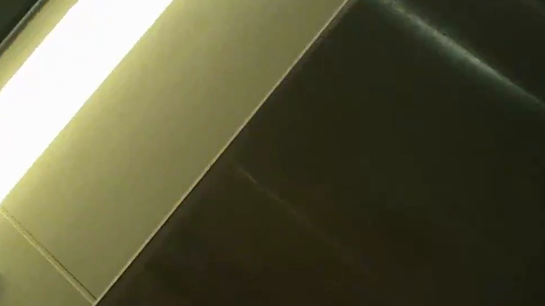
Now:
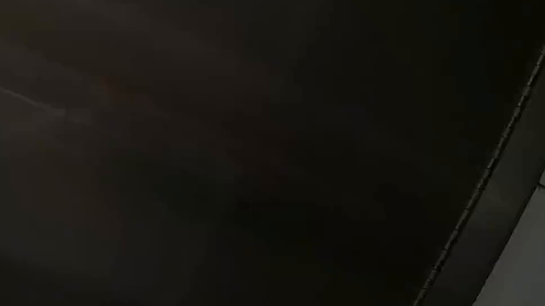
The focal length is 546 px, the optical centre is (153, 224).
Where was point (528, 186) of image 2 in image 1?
out of view
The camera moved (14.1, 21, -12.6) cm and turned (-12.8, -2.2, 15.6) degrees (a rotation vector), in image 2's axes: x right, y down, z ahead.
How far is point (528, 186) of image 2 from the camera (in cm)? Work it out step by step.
Match in image 1: out of view, so can't triangulate
Estimated depth ≈ 28.5 cm
